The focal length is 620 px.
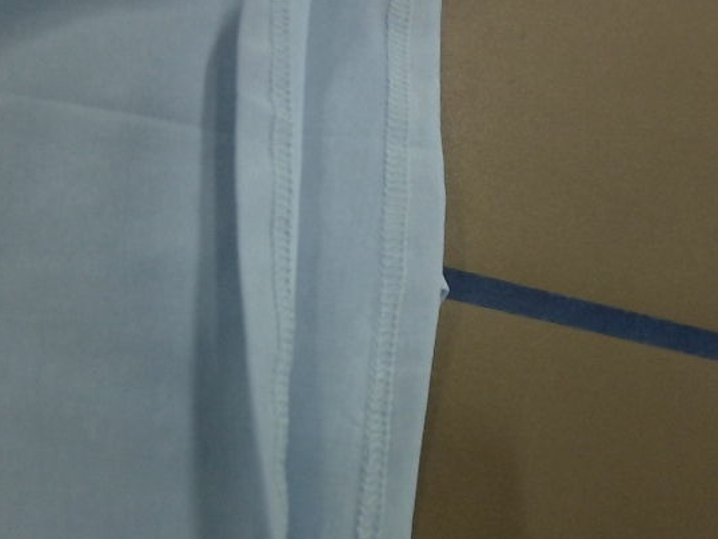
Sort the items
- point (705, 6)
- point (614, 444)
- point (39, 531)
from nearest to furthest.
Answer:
1. point (39, 531)
2. point (614, 444)
3. point (705, 6)

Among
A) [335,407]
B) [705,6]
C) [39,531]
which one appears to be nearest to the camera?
[39,531]

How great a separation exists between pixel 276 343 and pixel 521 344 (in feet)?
0.250

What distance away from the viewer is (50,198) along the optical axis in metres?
0.164

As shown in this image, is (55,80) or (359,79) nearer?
(55,80)

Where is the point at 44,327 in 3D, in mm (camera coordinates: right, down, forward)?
(-78, 14, 155)

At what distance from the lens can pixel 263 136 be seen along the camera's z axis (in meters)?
0.184

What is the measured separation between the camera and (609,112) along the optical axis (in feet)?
0.741

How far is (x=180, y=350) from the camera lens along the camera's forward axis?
16.2 cm

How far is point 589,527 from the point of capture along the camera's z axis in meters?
0.180

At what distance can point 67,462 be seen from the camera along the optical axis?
148 millimetres

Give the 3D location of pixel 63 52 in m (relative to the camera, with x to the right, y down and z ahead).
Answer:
(-0.083, -0.061, 0.176)

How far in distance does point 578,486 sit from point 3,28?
8.30 inches

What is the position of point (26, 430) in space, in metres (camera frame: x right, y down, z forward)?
(-0.079, 0.038, 0.148)

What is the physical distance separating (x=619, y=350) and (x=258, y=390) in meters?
0.118

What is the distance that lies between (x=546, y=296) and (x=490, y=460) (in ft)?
0.182

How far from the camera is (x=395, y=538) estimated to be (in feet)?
0.537

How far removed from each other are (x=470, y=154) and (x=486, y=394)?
0.258ft

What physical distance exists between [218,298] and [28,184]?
5.6cm

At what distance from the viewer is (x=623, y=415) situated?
7.62 inches

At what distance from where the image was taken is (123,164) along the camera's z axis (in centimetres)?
17.1

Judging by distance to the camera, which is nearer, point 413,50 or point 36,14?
point 36,14

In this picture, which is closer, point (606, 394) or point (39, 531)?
point (39, 531)
